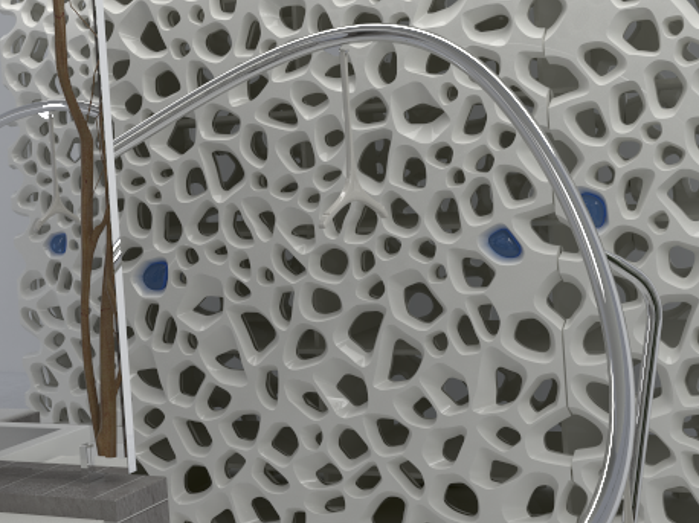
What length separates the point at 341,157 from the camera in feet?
16.8

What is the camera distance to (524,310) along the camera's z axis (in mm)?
4872

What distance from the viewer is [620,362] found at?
10.7 ft

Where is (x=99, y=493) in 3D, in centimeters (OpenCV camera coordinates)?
(-52, 48, 285)

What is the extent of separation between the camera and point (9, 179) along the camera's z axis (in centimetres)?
298

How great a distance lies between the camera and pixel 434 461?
201 inches

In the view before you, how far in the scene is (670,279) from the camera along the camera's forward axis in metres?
4.66

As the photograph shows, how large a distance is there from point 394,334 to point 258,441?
0.73 m

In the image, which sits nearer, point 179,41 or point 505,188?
point 505,188

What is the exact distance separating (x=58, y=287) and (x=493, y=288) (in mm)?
2275

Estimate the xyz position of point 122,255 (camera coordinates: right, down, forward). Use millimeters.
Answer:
(-946, -26, 5624)

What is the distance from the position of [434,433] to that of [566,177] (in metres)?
1.70

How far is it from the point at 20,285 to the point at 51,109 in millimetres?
404

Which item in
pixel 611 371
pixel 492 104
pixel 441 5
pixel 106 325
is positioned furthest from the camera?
pixel 441 5

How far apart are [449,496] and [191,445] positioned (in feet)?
4.16

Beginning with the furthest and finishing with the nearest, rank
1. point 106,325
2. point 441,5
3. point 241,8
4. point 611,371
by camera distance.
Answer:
1. point 441,5
2. point 241,8
3. point 611,371
4. point 106,325

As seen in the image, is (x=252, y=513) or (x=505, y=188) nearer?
(x=505, y=188)

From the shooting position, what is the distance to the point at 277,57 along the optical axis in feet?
14.5

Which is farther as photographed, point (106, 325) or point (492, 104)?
point (492, 104)

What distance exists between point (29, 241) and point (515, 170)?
2.31 metres

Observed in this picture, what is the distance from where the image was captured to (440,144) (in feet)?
16.3

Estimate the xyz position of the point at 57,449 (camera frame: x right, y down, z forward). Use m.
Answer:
(-0.64, 0.41, 2.99)

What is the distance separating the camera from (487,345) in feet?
16.2
